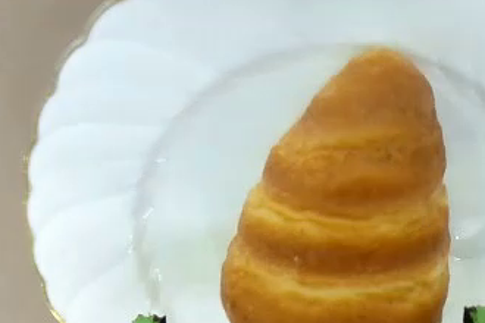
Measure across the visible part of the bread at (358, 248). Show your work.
Real span ≈ 6.3 cm
Edges: (243, 208), (448, 281)
Span in pixels = √((448 − 243)² + (281 − 208)²) = 218 px
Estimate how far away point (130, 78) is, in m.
0.15
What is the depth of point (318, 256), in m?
0.14
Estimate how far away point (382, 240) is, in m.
0.14
